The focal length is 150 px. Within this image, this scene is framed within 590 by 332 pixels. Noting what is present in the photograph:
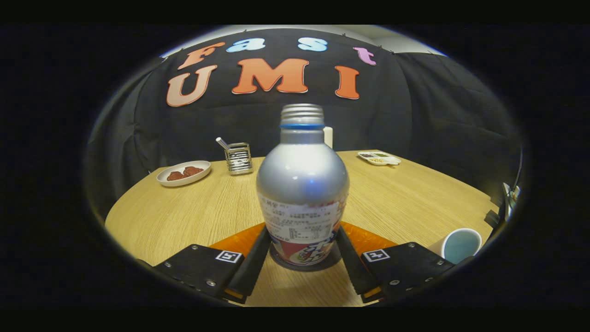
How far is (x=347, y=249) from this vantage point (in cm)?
8.9

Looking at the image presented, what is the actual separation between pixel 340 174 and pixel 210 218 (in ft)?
0.71

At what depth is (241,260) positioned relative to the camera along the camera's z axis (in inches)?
2.81

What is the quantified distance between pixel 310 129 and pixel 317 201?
0.158ft

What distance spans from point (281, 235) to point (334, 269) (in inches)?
3.19

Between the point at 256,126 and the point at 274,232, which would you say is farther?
the point at 256,126

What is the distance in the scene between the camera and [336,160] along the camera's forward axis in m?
0.09

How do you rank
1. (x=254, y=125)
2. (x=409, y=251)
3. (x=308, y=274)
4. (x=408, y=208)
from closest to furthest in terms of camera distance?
1. (x=409, y=251)
2. (x=308, y=274)
3. (x=408, y=208)
4. (x=254, y=125)

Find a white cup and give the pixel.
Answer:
[458, 245]

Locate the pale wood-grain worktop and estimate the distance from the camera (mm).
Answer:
(184, 208), 221 mm

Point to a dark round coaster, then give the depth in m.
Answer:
(301, 269), 0.123 m

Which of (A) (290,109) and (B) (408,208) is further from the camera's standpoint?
(B) (408,208)

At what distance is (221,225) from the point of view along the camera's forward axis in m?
0.19

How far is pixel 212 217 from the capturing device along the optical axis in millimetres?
204

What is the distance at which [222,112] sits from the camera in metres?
0.49

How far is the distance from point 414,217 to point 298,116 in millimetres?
243

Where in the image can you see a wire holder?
(238, 157)

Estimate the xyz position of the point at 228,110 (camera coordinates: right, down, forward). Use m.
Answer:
(-0.269, -0.272, 0.496)

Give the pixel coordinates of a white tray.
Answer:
(380,157)

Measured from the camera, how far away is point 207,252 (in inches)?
2.73

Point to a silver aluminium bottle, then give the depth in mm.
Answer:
(301, 184), 81 mm

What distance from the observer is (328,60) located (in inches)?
18.01

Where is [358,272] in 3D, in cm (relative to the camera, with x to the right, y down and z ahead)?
(3.4, 6.5, 6.2)
